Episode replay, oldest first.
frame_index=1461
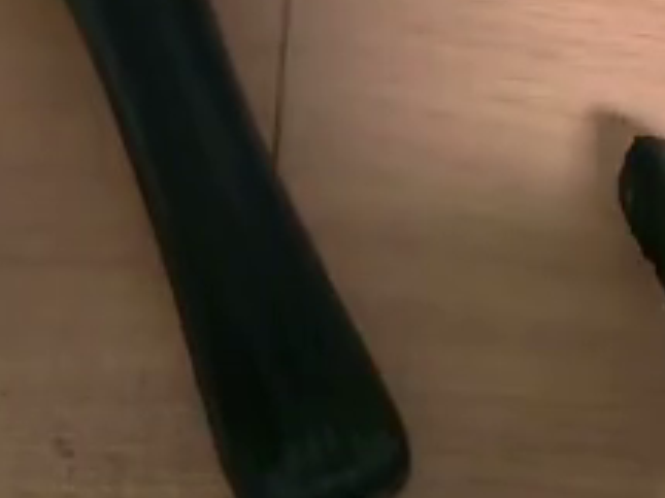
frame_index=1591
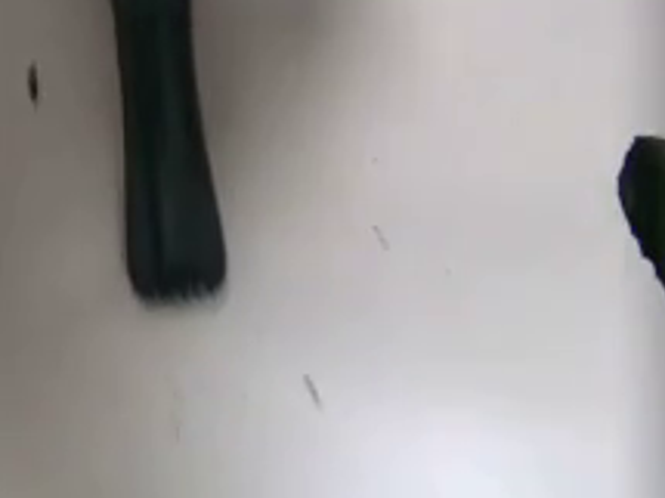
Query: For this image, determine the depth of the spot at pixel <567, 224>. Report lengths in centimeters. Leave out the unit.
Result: 25.8
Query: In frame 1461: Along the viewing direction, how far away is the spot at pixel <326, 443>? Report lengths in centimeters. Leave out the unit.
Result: 13.0
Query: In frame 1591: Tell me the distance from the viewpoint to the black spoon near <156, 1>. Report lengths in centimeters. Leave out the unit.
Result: 22.1
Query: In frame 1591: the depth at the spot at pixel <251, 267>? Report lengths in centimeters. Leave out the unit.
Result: 24.1
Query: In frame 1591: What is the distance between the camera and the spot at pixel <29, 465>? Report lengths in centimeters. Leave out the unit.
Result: 23.0
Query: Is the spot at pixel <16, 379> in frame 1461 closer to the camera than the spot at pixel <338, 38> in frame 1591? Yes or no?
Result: Yes
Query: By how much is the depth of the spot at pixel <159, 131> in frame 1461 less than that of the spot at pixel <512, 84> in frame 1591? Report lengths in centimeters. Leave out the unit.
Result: 12.1
